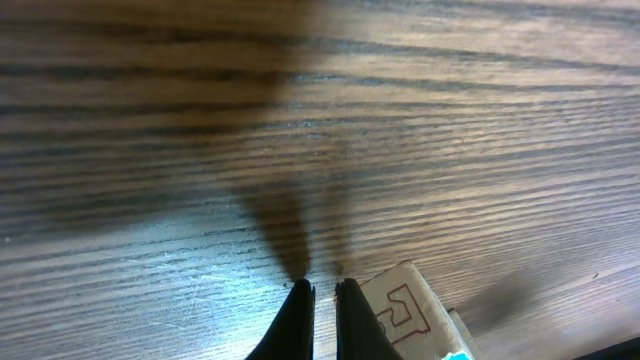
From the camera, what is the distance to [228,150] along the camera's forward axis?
6.1 cm

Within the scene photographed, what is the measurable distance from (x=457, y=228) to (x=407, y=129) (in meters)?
0.048

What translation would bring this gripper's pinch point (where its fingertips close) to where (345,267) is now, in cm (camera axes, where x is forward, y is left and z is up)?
(0.3, -0.8, 0.7)

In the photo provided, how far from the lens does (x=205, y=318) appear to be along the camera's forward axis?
9.6 centimetres

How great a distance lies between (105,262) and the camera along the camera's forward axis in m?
0.071

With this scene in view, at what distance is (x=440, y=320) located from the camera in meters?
0.095

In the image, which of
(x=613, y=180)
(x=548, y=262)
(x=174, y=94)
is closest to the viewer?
(x=174, y=94)

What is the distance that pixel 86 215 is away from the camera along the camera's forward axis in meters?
0.062

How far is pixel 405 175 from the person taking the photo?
0.261 feet

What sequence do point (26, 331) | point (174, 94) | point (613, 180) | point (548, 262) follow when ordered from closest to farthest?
point (174, 94)
point (26, 331)
point (613, 180)
point (548, 262)

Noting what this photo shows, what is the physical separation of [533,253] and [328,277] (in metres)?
0.090

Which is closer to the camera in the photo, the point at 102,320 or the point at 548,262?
the point at 102,320

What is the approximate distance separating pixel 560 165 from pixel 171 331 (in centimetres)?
12.5

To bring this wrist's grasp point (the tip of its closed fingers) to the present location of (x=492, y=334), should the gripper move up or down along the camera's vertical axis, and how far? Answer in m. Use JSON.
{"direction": "down", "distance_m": 0.056}

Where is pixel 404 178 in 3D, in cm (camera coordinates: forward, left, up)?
(8.0, -2.0, 0.1)

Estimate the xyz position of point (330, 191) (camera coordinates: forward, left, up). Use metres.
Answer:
(0.076, -0.002, -0.002)

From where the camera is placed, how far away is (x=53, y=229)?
0.062 meters

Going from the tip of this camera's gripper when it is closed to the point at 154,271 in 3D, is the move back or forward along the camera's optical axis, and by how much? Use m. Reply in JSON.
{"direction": "back", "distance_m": 0.018}

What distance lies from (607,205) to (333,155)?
11.9cm

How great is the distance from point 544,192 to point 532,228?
0.020 metres

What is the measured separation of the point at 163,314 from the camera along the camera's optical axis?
0.292ft

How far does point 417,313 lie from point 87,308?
89mm

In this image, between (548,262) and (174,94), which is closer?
(174,94)

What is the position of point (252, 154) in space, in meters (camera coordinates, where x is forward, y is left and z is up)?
(0.063, 0.013, 0.005)

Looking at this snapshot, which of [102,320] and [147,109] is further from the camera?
[102,320]

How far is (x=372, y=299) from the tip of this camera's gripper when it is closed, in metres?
0.020

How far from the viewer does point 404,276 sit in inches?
4.10
